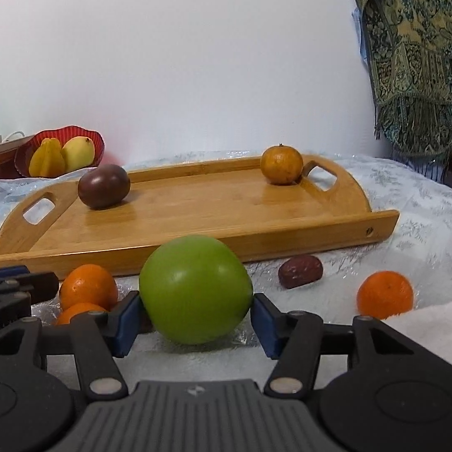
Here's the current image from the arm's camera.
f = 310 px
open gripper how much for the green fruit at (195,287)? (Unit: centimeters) Approximately 4.5 centimeters.
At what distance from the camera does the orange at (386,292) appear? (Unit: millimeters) 150 millimeters or so.
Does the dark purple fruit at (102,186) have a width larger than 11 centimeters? no
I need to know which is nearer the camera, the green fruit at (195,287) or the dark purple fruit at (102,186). That would be the green fruit.
